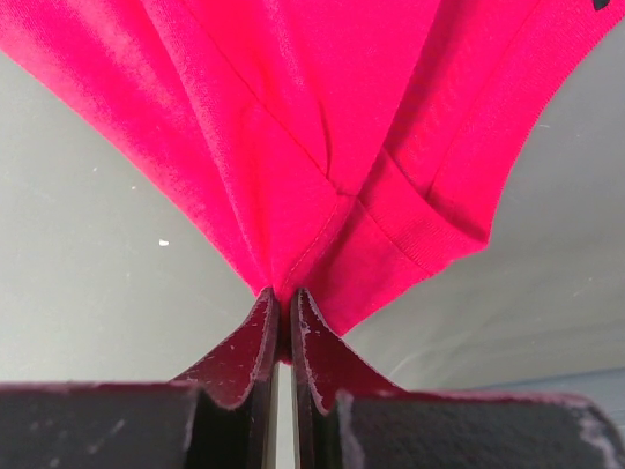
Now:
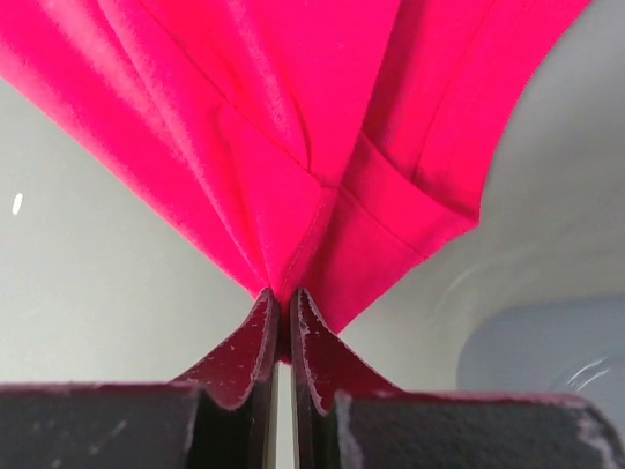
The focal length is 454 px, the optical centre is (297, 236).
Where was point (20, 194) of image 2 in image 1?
out of view
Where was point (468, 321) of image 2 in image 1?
hidden
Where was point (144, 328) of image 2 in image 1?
hidden
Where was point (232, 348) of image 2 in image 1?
on the gripper
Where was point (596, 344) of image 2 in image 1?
hidden
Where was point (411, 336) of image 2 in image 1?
hidden
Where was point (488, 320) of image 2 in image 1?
hidden
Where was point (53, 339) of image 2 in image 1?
hidden
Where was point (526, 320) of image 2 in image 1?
hidden
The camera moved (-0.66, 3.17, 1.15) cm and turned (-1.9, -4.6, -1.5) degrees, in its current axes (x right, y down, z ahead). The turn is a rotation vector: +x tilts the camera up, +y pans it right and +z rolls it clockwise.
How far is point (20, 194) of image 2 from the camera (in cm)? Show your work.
In image 1: out of view, so can't triangulate
Depth ≈ 18.1 cm
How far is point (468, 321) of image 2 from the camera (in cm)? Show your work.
In image 1: hidden, so can't triangulate
Depth ≈ 18.0 cm
